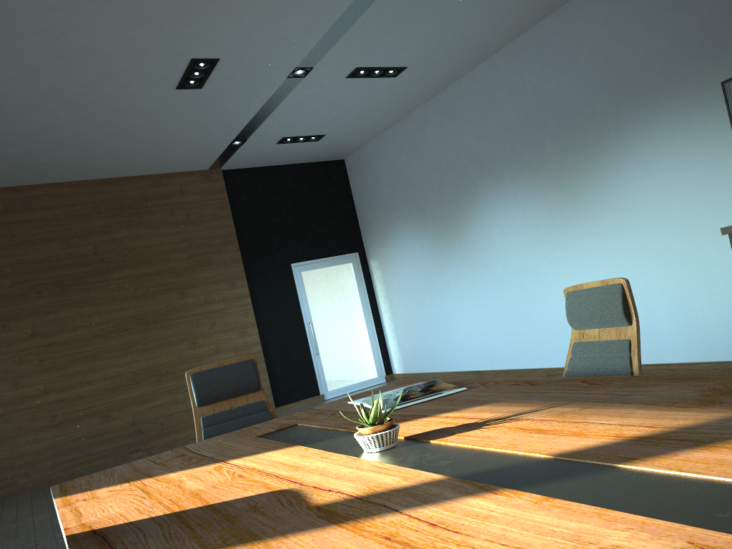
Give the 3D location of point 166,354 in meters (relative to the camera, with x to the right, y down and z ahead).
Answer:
(-2.71, 0.70, 8.61)

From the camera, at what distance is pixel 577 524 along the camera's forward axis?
41.6 inches

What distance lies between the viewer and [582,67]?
6177 mm

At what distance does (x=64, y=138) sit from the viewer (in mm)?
6746

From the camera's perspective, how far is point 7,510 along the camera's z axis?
6669 millimetres

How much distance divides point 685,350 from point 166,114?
5.69m

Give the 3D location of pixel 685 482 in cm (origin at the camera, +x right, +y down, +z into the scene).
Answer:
(58, 32, 114)

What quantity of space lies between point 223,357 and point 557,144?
17.2ft

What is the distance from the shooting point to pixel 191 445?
288 centimetres

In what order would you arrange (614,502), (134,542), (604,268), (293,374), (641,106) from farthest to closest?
(293,374)
(604,268)
(641,106)
(134,542)
(614,502)

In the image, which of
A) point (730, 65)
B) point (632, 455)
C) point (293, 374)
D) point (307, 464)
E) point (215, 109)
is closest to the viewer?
point (632, 455)

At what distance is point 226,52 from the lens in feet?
18.4

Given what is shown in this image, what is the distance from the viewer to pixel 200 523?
1573 millimetres

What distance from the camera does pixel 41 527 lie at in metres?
5.51

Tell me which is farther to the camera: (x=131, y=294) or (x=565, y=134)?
(x=131, y=294)

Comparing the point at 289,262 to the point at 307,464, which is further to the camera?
the point at 289,262

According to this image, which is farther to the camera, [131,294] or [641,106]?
[131,294]

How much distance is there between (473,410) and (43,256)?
7391 mm

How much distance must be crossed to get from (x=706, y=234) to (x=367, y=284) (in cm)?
572

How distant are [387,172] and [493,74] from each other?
8.41 feet

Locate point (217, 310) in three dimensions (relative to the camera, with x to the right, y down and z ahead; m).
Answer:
(-2.11, 0.10, 9.01)

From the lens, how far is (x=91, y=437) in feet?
26.4

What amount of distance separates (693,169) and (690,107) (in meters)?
0.52
